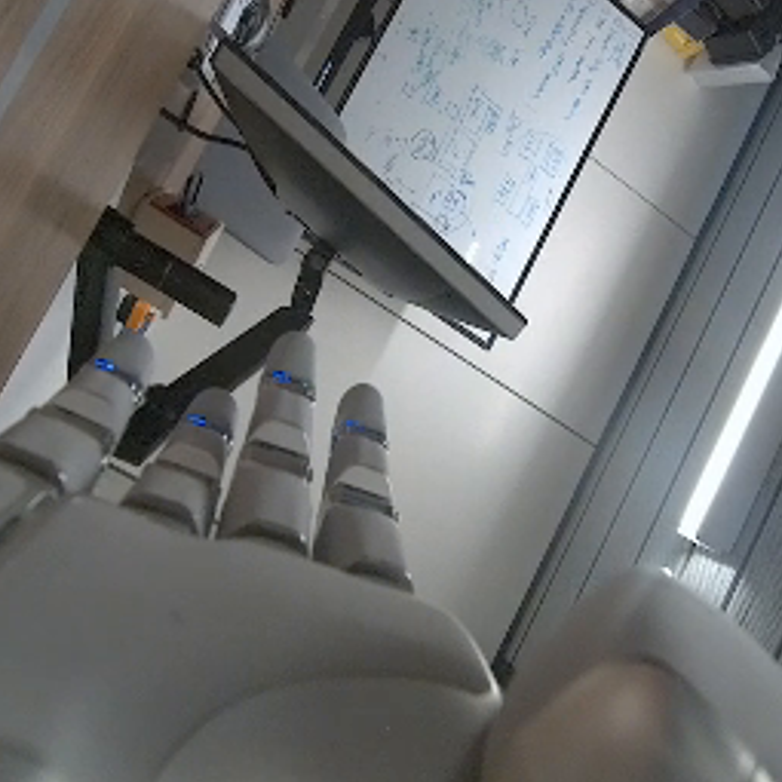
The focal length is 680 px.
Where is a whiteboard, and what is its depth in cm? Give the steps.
Pixel: (479, 102)
Opposite edges: (383, 30), (591, 142)
Span in the image = √((591 - 383)² + (142 - 30)²) = 236 px
True span ≈ 77.0 cm
Depth = focal length × true span / span in the image = 680 × 77.0 / 236 = 221.9 cm
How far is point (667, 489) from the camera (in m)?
2.193
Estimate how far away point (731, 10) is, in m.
2.324
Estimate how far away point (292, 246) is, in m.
1.718
